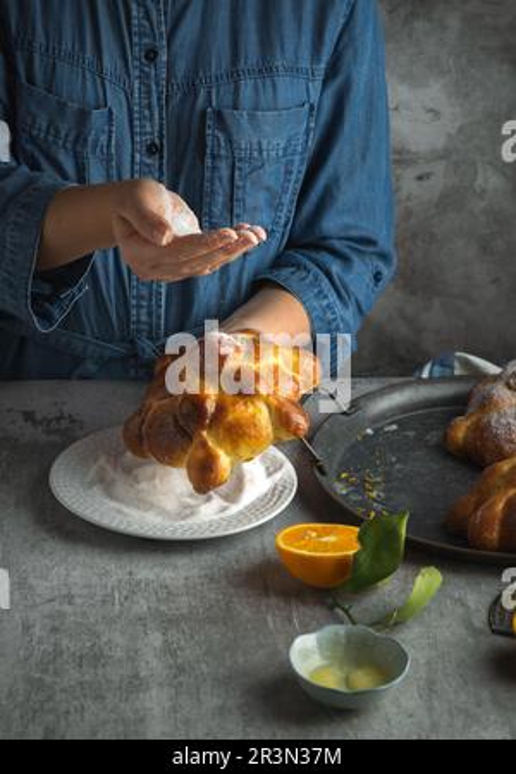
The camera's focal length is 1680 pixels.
<question>Range to the white plate seen at (145, 522)? Answer in a sentence.</question>
<answer>The depth of the white plate seen at (145, 522) is 1.50 m.</answer>
<question>teleop here, will the orange half seen at (319, 552) fit between the pads at 0.03 m open?</question>
<answer>no</answer>
<question>Which is greater in size, the white ceramic bowl seen at (353, 657) or the white plate seen at (145, 522)? Answer in a sentence.</question>
<answer>When sizing up the white ceramic bowl seen at (353, 657) and the white plate seen at (145, 522), the larger one is the white plate.</answer>
<question>Roughly how long would you say the sweet bread loaf seen at (222, 413) is? Answer in a sentence.</question>
<answer>Based on the photo, the length of the sweet bread loaf seen at (222, 413) is estimated at 0.18 m.</answer>
<question>At what distance from the camera does the white ceramic bowl seen at (353, 657) appear? Answer in a sentence.</question>
<answer>In camera coordinates, the white ceramic bowl seen at (353, 657) has a depth of 1.32 m.</answer>
